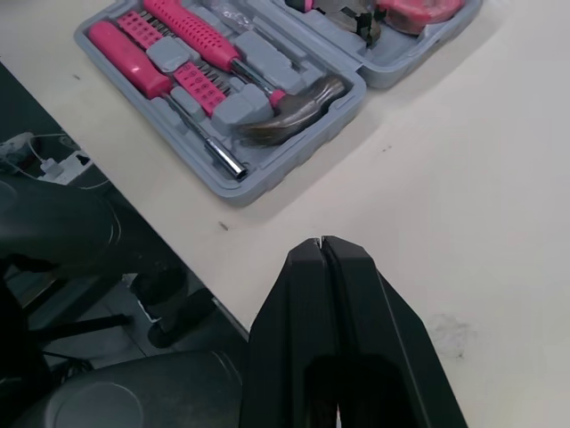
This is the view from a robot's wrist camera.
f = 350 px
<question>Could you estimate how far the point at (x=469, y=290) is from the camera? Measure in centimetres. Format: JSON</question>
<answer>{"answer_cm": 19.0}</answer>
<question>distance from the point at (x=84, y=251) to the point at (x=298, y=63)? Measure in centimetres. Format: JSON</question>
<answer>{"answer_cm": 30.1}</answer>
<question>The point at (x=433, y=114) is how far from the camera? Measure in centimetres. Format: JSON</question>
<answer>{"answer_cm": 23.7}</answer>
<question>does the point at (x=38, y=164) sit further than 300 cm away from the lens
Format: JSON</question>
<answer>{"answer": false}</answer>
